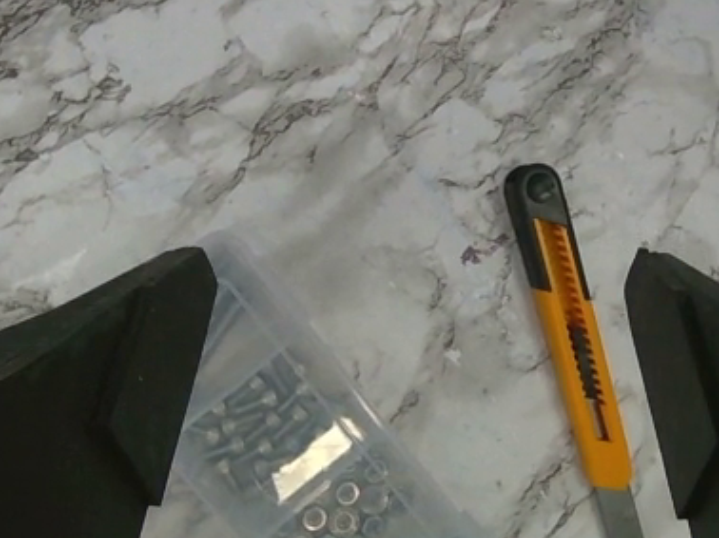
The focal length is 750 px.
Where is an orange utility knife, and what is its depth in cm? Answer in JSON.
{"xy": [535, 200], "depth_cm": 34.0}
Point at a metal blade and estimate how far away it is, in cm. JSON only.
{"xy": [617, 504], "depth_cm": 35.8}
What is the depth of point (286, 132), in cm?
32.5
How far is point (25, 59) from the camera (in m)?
0.295
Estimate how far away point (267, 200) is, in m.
0.321
